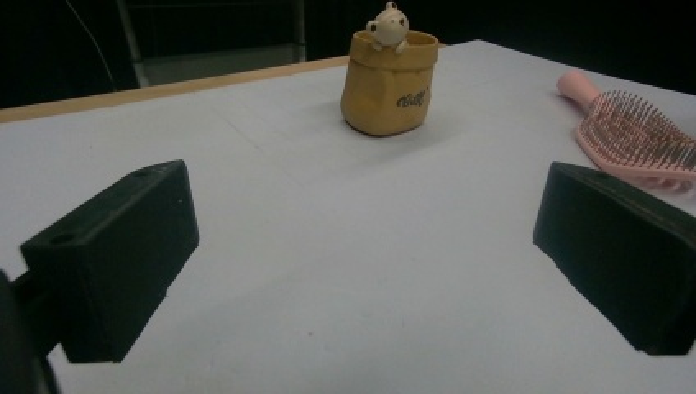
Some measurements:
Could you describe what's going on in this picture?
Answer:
Two dark gripper fingers are spread open above a pale tabletop. Farther back stands a tan, sack-shaped container with a small cream animal figure peeking over its rim, and a pink hairbrush lies to the right. The background beyond the table is mostly dark.
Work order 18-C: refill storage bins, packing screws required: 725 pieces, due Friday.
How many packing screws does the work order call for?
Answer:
The work order calls for 725 pieces.
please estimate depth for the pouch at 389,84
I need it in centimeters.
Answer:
The depth is 29.4 centimeters.
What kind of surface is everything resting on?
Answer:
Everything rests on a smooth, whitish tabletop.
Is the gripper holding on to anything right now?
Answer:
No, nothing.
